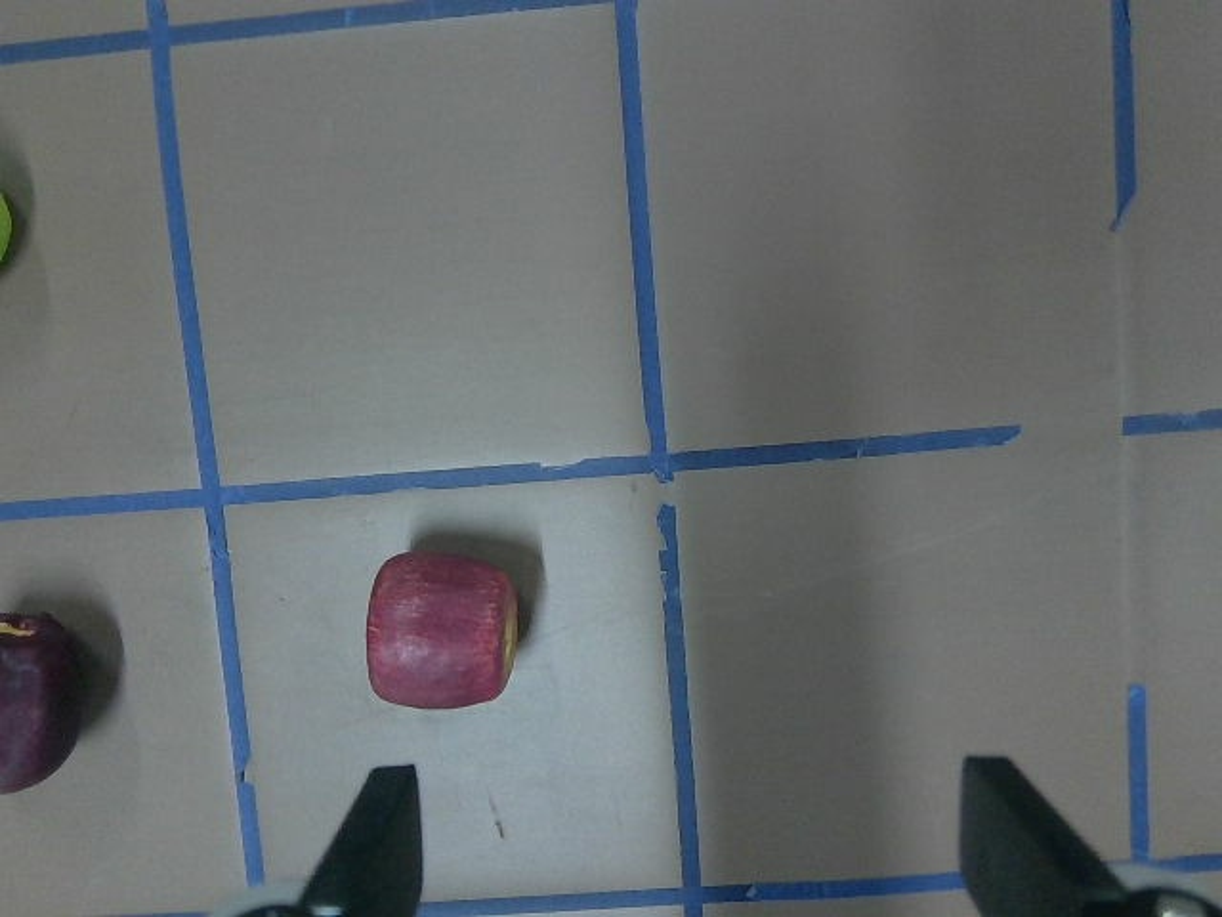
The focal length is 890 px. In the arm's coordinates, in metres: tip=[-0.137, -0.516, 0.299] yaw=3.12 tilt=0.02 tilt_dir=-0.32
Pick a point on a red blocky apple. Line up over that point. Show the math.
Red blocky apple: pixel (442, 631)
Going straight down, the gripper lands at: (657, 511)
Gap right in the image ~ -0.100 m
Gap up in the image ~ -0.043 m
Image right, in the arm's axes = (cos(yaw), sin(yaw)) = (cos(3.12), sin(3.12)) = (-1.000, 0.022)
Image up, in the arm's axes = (-sin(yaw), cos(yaw)) = (-0.022, -1.000)
Move = gap right * image right + gap up * image up = -0.100 * (-1.000, 0.022) + (-0.043) * (-0.022, -1.000) = (0.101, 0.041) m
Goal = tip + move = (-0.137, -0.516) + (0.101, 0.041) = (-0.036, -0.475) m
Distance to move = sqrt(0.101**2 + 0.041**2) = 0.109 m
Lined up to begin with (within 0.02 m)? 0.109 >= 0.02, so no
